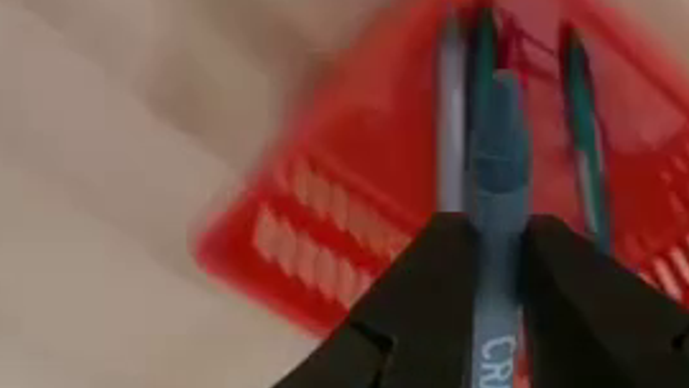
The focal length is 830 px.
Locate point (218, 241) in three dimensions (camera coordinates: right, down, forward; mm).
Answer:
(-29, 11, 201)

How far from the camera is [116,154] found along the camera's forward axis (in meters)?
0.257

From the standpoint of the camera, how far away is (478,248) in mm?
101

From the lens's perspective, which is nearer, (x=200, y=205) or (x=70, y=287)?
(x=200, y=205)

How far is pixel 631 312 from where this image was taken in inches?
2.99

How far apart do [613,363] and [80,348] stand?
10.48 inches

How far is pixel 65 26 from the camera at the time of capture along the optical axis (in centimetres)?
23.1

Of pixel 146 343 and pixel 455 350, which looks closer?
pixel 455 350

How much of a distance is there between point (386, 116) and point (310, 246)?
4.7 centimetres

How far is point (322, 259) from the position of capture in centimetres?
22.4

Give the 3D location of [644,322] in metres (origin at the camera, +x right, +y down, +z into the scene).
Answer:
(0.027, 0.012, 0.074)

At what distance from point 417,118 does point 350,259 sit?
0.046 meters

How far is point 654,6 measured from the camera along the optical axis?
0.219 m

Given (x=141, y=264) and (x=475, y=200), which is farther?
(x=141, y=264)

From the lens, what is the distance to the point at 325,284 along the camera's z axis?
0.221 metres

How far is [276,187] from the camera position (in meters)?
0.208
